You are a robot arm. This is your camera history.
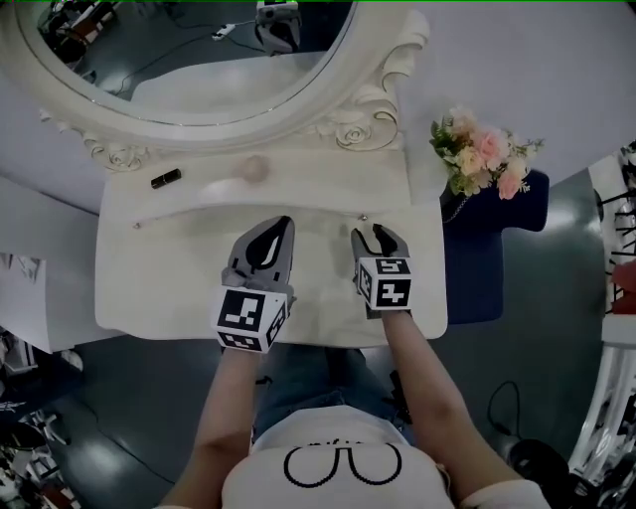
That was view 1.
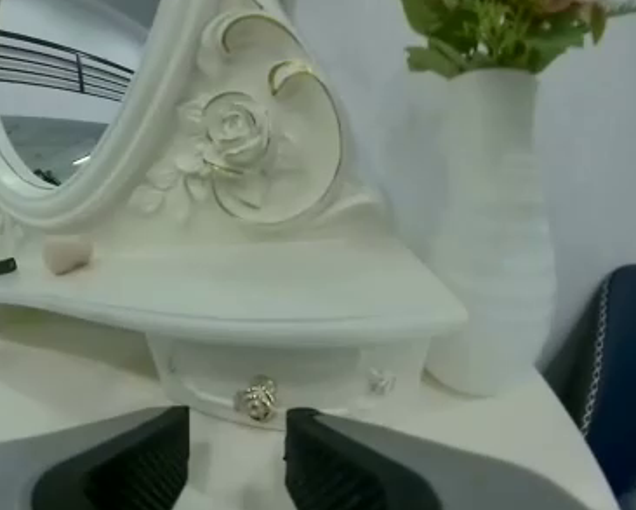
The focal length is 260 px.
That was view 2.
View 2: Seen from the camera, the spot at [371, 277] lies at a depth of 0.15 m.
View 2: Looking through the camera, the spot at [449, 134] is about 0.18 m away.
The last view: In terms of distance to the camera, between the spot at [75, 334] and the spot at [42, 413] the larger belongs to the spot at [75, 334].
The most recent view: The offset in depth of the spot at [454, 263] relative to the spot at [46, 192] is -0.05 m.
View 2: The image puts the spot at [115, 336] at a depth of 0.22 m.
